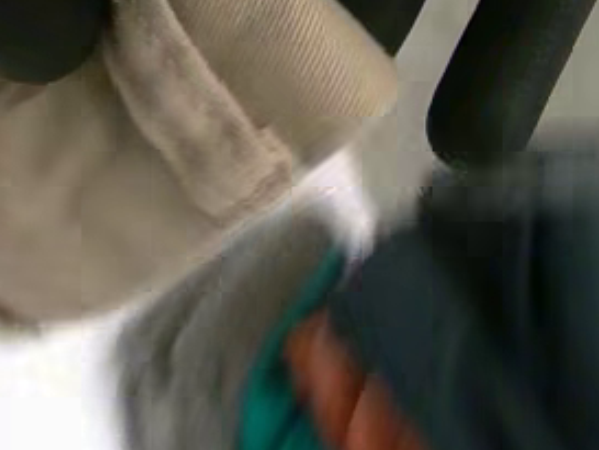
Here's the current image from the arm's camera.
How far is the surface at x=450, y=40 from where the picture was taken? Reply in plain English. Somewhere near 66.9 centimeters.
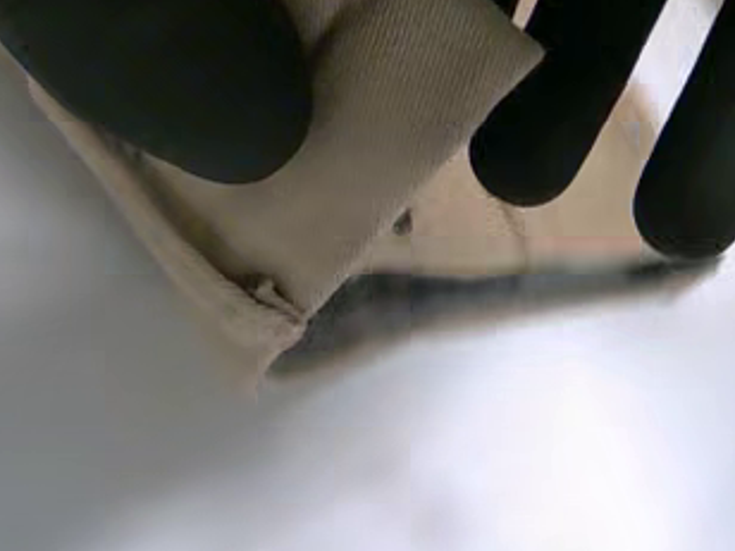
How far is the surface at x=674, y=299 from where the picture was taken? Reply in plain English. Somewhere near 40.2 centimeters.
